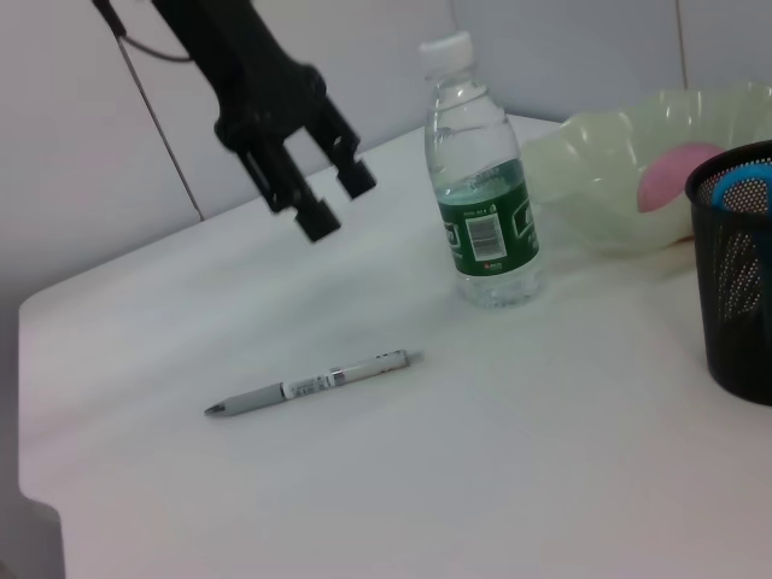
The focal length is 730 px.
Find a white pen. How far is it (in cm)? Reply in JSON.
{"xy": [280, 392], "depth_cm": 47.4}
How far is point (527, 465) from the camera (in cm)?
36.4
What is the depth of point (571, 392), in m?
0.404
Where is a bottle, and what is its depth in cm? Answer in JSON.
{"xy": [473, 151], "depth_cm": 45.3}
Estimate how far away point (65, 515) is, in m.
0.438
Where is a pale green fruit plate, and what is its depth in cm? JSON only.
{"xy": [585, 168], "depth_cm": 62.1}
